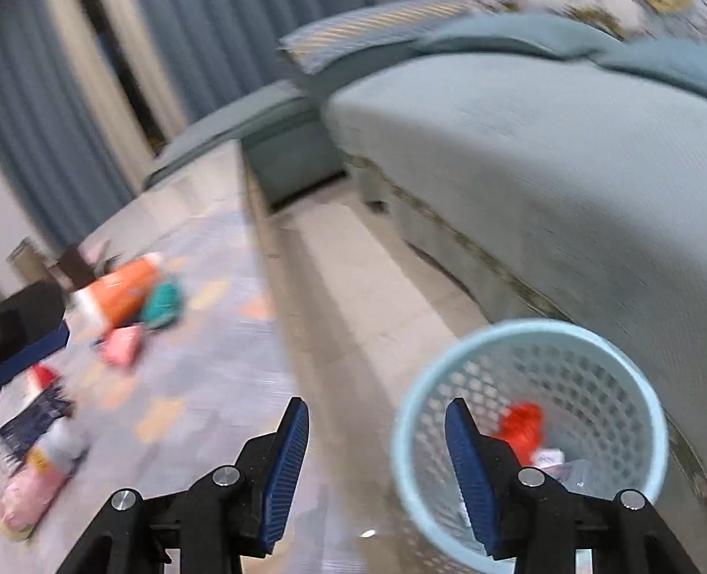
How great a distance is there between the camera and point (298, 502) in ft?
0.559

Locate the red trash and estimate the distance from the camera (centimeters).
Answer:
[522, 421], 43.7 centimeters

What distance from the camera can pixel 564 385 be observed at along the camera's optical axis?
1.264ft

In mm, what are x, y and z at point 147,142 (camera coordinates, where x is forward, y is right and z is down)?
(1969, -1383, -991)

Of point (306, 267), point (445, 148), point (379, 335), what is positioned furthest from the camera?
point (306, 267)

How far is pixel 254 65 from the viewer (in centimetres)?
192.3

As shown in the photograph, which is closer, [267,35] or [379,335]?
[379,335]

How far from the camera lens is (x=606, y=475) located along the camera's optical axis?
30.7cm

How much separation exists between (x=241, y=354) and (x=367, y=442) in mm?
424

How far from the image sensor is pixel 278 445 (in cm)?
8.7

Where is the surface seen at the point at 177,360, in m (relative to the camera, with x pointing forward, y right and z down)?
(0.300, -0.165, 0.065)

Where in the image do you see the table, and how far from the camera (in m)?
(217, 352), 0.287 m

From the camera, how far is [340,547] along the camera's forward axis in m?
0.145

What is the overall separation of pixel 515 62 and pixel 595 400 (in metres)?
0.672

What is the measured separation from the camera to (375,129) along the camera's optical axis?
0.751 m

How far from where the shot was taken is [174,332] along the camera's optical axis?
13.25 inches

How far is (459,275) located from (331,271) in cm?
41.6

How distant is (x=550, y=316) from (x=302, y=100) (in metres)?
1.161
